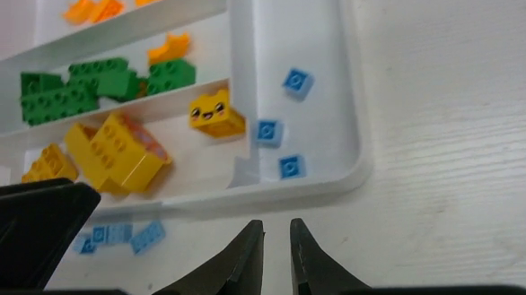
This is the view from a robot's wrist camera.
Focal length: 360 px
Which side of the yellow face brick at pixel (214, 117), left or right in the image, would need padding to protect it from a sideways knock against the small blue lego at pixel (298, 84)?
=> Right
If you cut the photo vertically between the yellow face brick at pixel (214, 117) and the curved orange lego at pixel (78, 13), would the curved orange lego at pixel (78, 13) be on the left-hand piece?
=> Yes
Going to the small blue lego at pixel (298, 84) after the curved orange lego at pixel (78, 13), would the gripper head left or right?
=> Right
If the curved orange lego at pixel (78, 13) is ranked as less distant from the camera than the yellow face brick at pixel (214, 117), is that ranking wrong or correct?
=> Wrong
